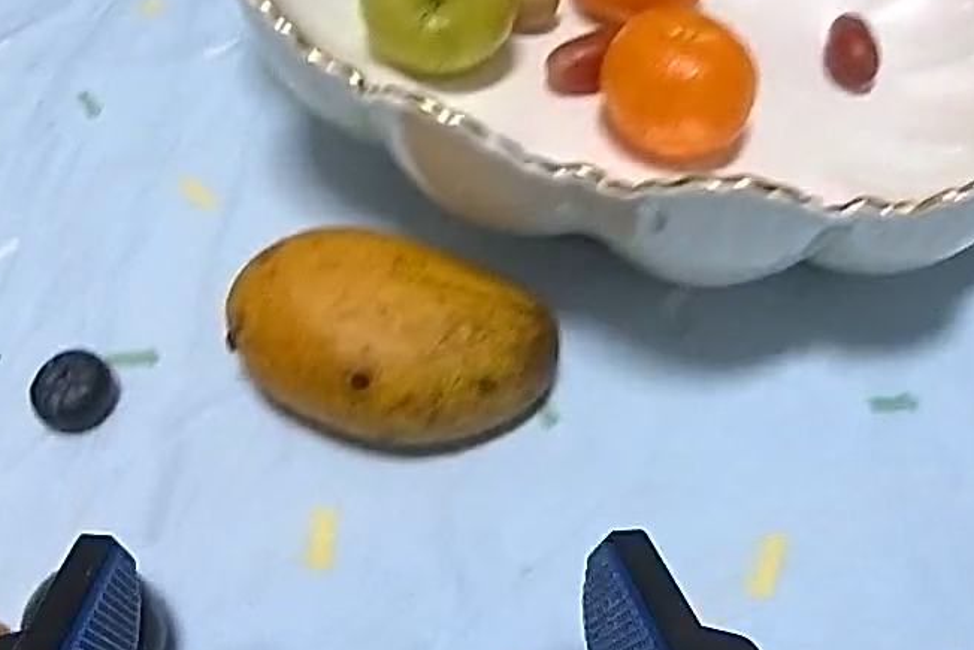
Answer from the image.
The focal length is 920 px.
Please work out how wide the big yellow mango seen at x=399, y=347 is.
4.6 centimetres
how long is the big yellow mango seen at x=399, y=347
7.3 centimetres
which is nearer, the green apple or the big yellow mango seen at x=399, y=347
the big yellow mango
Please determine how far apart the green apple seen at x=439, y=3 and the blueberry seen at x=75, y=387 are.
14.9 centimetres
